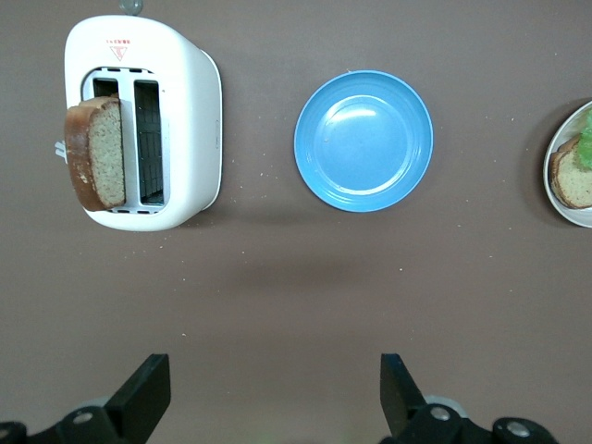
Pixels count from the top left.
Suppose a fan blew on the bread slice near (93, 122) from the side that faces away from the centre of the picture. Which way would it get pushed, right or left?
right
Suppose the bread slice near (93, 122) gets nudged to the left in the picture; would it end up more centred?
no
